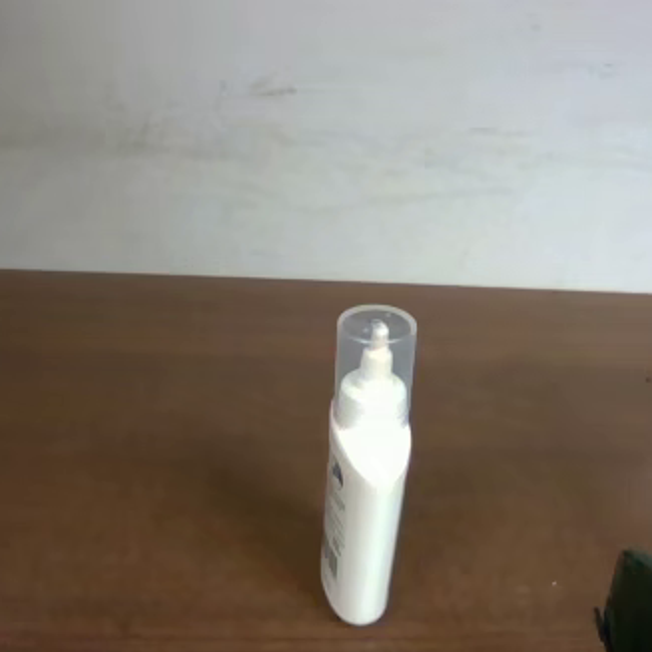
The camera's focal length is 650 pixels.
the depth at the bottle at (369, 431)? A rough figure will do.
=> 245 millimetres.
Jaw opening for the bottle at (369, 431)? A rough figure will do.
=> 29 millimetres.
